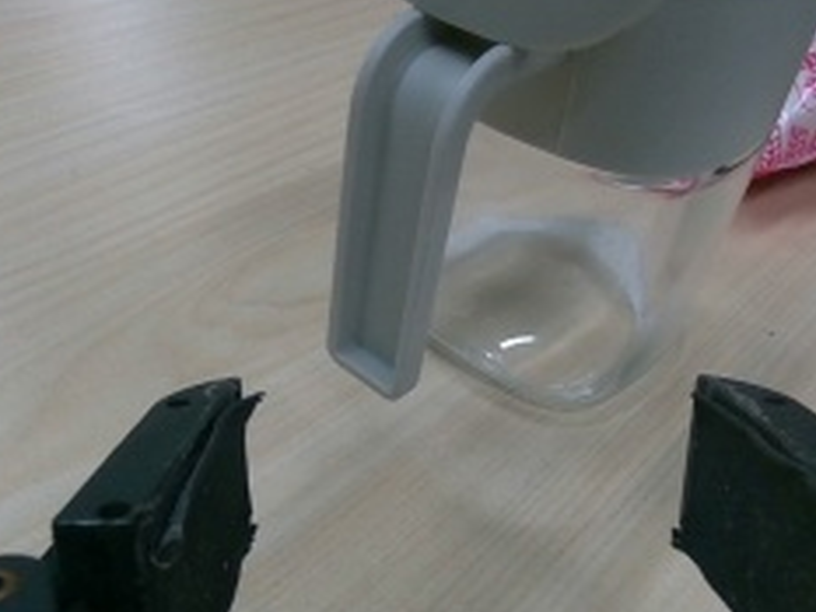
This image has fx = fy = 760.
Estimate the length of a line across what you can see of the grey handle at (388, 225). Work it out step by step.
Real size: about 6.8 cm
Endpoints: (333, 354), (470, 36)
Size in pixels = sqrt((470 - 333)^2 + (354 - 36)^2) = 346 px
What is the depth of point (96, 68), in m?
0.310
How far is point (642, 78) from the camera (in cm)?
13.1
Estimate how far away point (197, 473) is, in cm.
7.8
